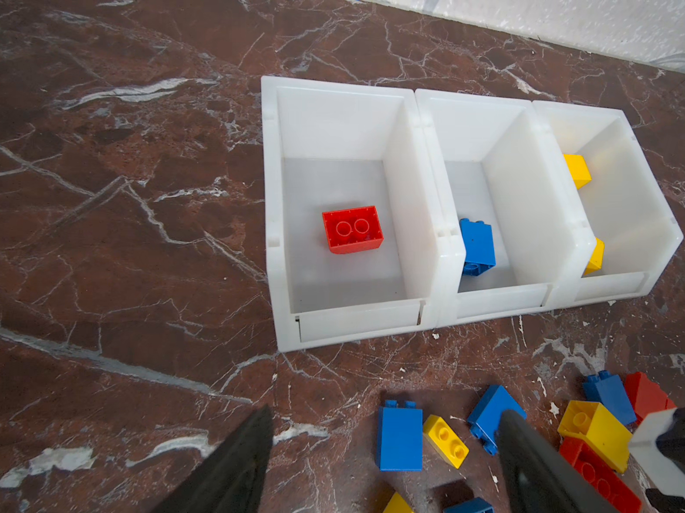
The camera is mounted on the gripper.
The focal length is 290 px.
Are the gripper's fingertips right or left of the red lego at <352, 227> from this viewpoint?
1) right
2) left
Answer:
1
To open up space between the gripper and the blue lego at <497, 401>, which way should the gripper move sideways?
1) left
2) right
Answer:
1
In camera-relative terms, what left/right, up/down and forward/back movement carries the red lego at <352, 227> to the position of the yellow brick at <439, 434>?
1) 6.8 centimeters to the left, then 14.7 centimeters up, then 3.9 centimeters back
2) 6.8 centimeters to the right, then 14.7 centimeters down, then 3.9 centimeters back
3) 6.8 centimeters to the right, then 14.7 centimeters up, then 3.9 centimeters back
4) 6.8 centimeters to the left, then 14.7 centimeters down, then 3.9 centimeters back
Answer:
2
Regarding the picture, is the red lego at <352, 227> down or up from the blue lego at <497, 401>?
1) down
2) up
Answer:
2
